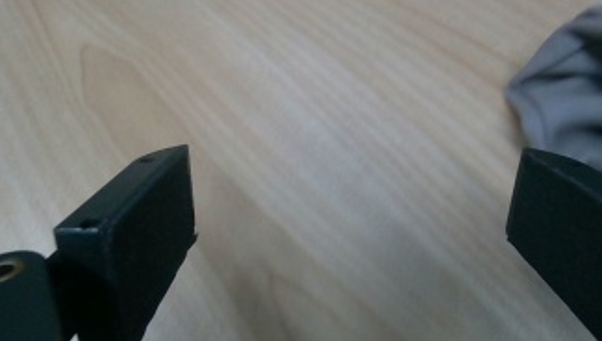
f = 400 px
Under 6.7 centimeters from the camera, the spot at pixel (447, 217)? No.
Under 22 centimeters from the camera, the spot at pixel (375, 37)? Yes.
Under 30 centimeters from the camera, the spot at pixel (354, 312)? Yes.
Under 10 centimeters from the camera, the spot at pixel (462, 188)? No.
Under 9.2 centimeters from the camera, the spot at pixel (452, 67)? No.
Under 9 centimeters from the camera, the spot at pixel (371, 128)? No.
